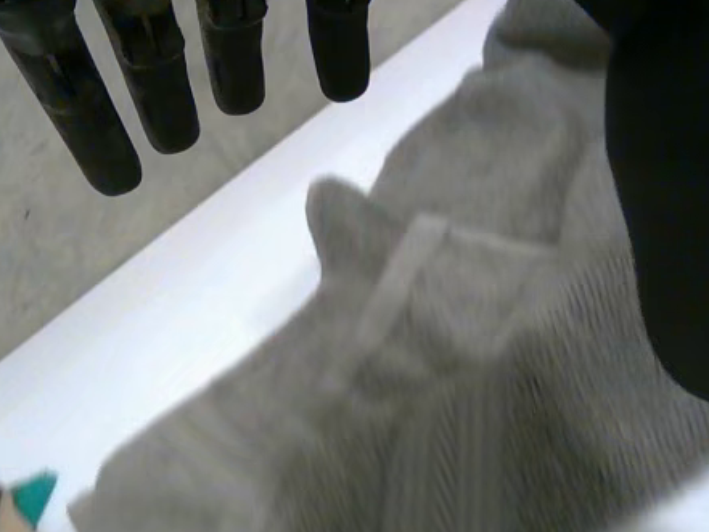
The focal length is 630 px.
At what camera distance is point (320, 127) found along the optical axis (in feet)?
2.284

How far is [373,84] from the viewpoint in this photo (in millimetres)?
721

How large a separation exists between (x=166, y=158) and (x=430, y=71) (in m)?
0.294

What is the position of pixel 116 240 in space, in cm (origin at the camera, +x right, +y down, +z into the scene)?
(-26.0, -2.8, 69.2)

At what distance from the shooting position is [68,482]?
375 millimetres

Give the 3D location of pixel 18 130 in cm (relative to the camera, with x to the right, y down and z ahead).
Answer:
(-33.0, -13.2, 62.6)

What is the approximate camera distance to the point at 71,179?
658 mm

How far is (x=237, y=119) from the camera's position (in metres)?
0.719

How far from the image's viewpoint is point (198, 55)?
0.683 meters

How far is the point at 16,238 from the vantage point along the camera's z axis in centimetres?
64.8

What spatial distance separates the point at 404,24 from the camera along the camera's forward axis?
2.566 ft

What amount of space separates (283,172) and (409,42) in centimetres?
27.1

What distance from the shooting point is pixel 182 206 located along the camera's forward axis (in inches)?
28.03

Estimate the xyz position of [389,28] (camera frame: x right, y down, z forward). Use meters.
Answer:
(0.042, -0.283, 0.775)
